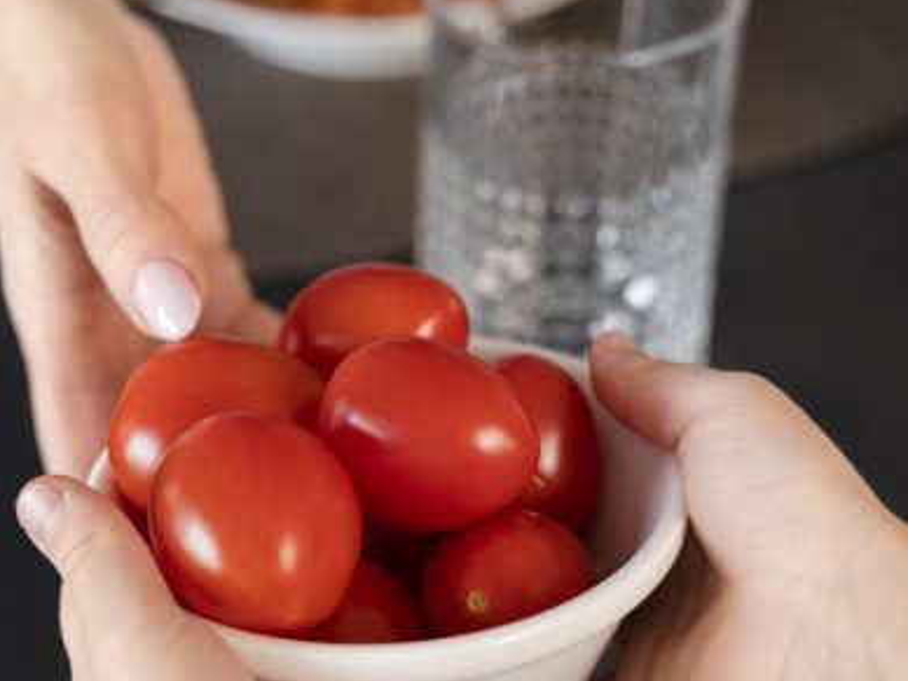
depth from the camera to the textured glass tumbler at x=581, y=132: 32.2 inches
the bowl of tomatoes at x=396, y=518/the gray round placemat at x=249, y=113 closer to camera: the bowl of tomatoes
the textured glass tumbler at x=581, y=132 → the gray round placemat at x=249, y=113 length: 5.9 inches
